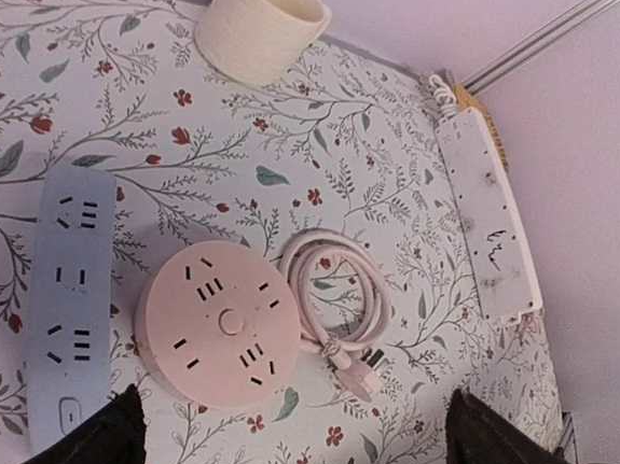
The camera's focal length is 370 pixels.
Prompt: If this picture were projected onto a translucent screen, which side would the white power strip at (509,293) be on for someone watching from behind it: right or left? Return JSON.
Response: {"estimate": "left"}

Prompt: Which way do you tap the pale blue power strip at (68,325), right or left in this view, to close the gap between it and the white power strip at (509,293)? Return JSON.
Response: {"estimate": "right"}

Prompt: Someone told to hand over the right one of the pale blue power strip at (68,325) and the socket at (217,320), as seen in this photo, gives the pale blue power strip at (68,325). Was that wrong? Return JSON.
Response: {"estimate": "yes"}

Prompt: Suppose the white power strip at (509,293) and the socket were shifted, keeping their distances from the camera, so it looked straight through both. Which would be in front, the socket or the white power strip at (509,293)? Return JSON.
Response: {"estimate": "the socket"}

Prompt: Judging by the camera image, is 'the gripper is not to the left of the socket' false or true? Return JSON.
Response: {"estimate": "true"}

